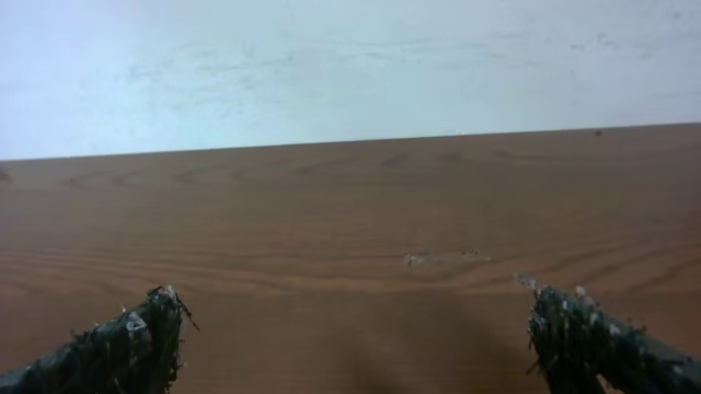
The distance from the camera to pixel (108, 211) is 0.490 metres.
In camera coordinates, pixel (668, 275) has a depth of 0.303 metres.
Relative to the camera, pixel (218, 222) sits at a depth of 0.439 metres.
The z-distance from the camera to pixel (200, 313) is 0.318 metres.
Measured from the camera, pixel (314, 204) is 0.455 metres away.
